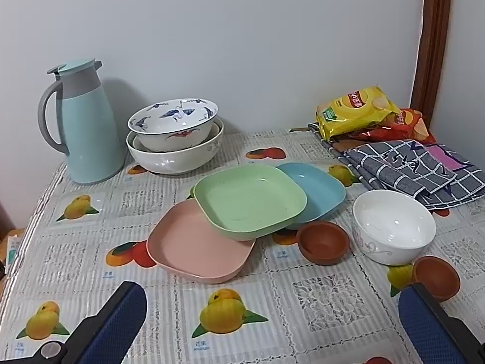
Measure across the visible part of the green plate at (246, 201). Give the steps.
Physical span: about 13.8 cm
Opposite edges: (205, 214), (298, 185)
Span in the image = sqrt((298 - 205)^2 + (214 - 185)^2) = 97 px
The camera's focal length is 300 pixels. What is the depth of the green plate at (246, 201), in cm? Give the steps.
Distance = focal length * physical span / span in the image = 300 * 13.8 / 97 = 42.7 cm
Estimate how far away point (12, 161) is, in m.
0.56
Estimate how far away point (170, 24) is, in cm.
53.7
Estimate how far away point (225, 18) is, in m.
0.56
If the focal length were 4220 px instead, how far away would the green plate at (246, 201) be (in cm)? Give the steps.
Distance = focal length * physical span / span in the image = 4220 * 13.8 / 97 = 600.4 cm
